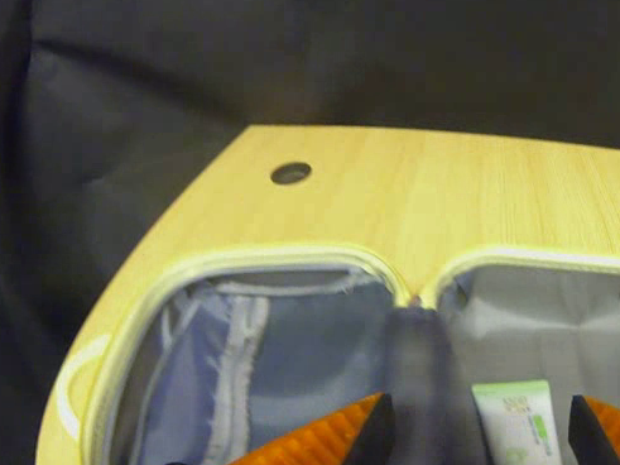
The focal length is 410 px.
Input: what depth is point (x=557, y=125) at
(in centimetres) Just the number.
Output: 46.4
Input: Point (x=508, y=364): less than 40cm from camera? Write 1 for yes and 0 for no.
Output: 1
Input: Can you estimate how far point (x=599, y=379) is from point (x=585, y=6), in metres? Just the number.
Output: 0.462
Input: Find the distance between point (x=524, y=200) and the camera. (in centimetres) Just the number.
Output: 41.9
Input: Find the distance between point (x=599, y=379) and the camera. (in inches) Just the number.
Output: 8.9
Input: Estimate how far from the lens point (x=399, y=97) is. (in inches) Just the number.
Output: 21.0
